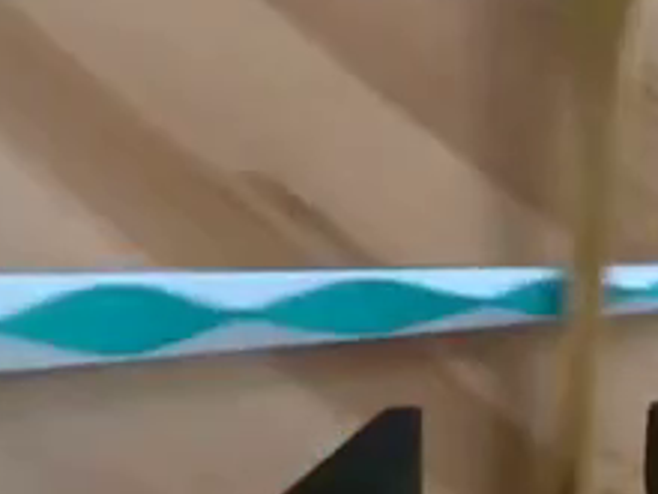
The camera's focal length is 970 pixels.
Q: Length of the straight line joining pixel x=285, y=414 and pixel x=536, y=492, in centimeters? Leave out the unit.
A: 4.2
Q: Work out how far pixel x=393, y=348 is from the camera's viewpoint. I need it in centimeters. Leave out the unit.
A: 15.6
Q: How far is pixel x=536, y=492 from where the picture was taken, in centimeters? Leave out the unit.
A: 15.1
Q: Distance between pixel x=393, y=348 and pixel x=186, y=88 please
I need it in centimeters. Leave out the unit.
A: 5.5
Q: Roughly how far is pixel x=635, y=393 from pixel x=647, y=31 in the actual scene, in centimeters? Leave out the unit.
A: 6.4
Q: Give me the depth of pixel x=186, y=88. I need it in centimeters. Leave out the unit.
A: 16.4
